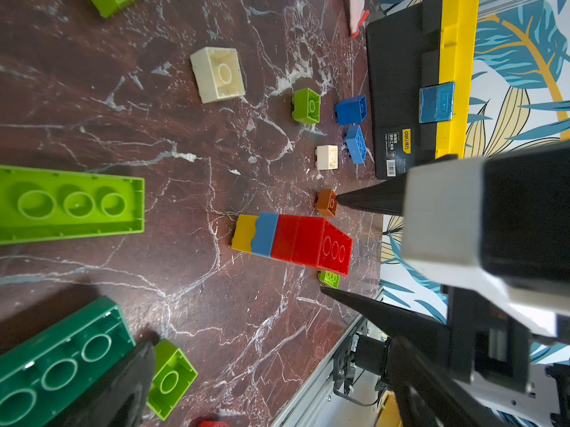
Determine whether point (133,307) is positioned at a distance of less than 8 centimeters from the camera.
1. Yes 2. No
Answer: 2.
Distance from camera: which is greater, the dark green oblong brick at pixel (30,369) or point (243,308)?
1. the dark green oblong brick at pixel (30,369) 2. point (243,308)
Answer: 2.
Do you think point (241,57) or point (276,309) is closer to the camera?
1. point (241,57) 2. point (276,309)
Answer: 1.
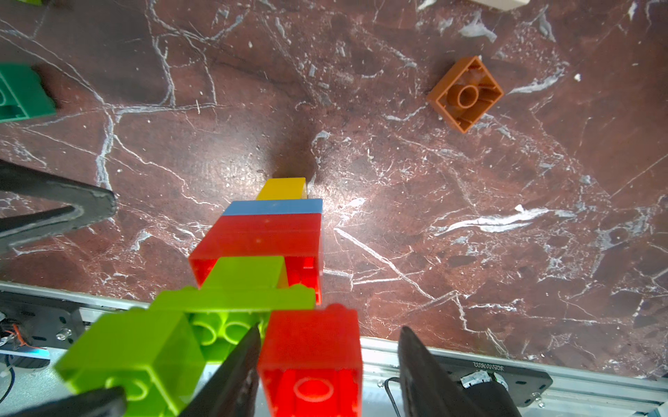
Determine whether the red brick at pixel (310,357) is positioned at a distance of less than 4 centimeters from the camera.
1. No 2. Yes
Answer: 1.
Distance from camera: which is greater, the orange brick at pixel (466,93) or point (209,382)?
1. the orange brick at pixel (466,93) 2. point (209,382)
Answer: 1.
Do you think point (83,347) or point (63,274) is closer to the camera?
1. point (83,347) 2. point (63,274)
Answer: 1.
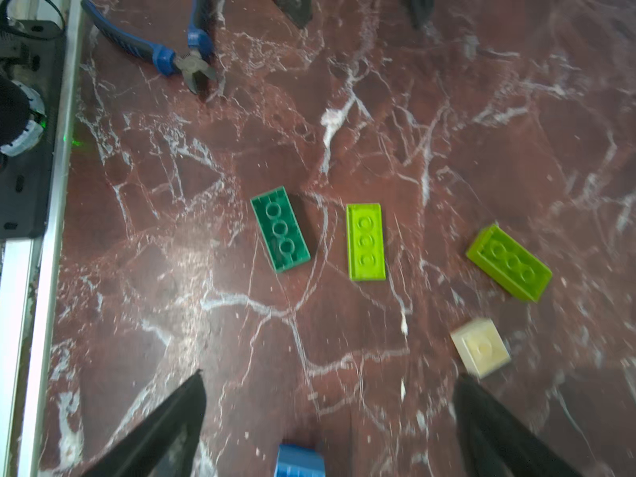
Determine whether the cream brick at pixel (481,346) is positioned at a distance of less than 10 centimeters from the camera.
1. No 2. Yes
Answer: 1.
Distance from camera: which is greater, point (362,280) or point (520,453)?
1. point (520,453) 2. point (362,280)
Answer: 2.
